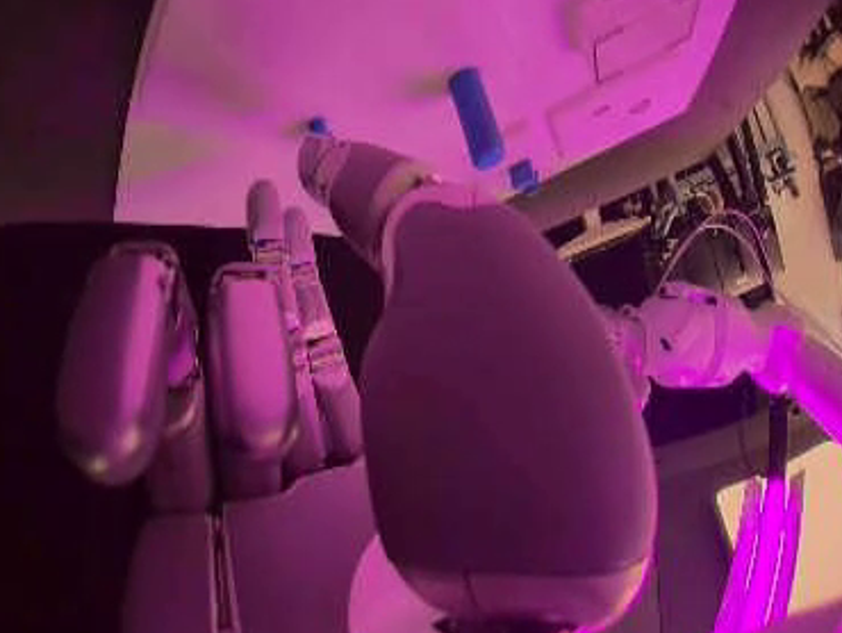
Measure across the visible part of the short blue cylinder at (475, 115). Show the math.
Real size: about 4.4 cm
Opposite edges: (461, 72), (492, 167)
Size in pixels = sqrt((492 - 461)^2 + (167 - 72)^2) = 100 px
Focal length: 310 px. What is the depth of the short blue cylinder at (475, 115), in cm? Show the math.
Distance = focal length * real size / size in pixels = 310 * 4.4 / 100 = 13.6 cm
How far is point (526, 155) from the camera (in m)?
0.252
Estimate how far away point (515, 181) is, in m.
0.260
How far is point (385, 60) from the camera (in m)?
0.133
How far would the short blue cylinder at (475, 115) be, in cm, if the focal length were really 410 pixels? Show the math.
Distance = focal length * real size / size in pixels = 410 * 4.4 / 100 = 18.0 cm
